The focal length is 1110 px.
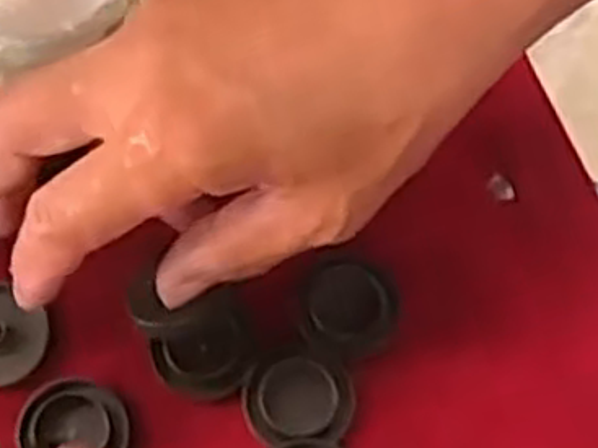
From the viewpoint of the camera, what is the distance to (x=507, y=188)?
378mm

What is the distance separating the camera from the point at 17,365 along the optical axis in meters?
0.342

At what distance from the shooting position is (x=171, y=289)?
12.76 inches

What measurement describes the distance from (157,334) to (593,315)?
134 millimetres

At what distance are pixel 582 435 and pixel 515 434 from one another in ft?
0.063

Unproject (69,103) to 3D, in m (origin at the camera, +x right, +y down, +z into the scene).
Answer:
(-0.060, -0.032, 0.288)

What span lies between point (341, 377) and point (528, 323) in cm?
6.1

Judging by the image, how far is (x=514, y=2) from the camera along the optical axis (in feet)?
0.899

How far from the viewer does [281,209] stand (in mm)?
295

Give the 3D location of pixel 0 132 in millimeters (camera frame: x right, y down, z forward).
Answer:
(-81, -25, 298)

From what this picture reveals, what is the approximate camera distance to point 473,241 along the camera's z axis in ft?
1.191

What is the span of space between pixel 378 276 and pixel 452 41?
0.104 meters

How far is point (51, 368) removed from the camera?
34.2 cm

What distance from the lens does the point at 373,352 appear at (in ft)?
1.122

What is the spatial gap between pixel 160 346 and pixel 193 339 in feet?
0.038

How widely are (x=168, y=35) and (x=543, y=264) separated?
151 millimetres

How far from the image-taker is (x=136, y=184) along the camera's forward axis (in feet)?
0.894

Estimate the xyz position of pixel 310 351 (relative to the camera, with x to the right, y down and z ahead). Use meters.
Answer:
(0.003, 0.039, 0.344)
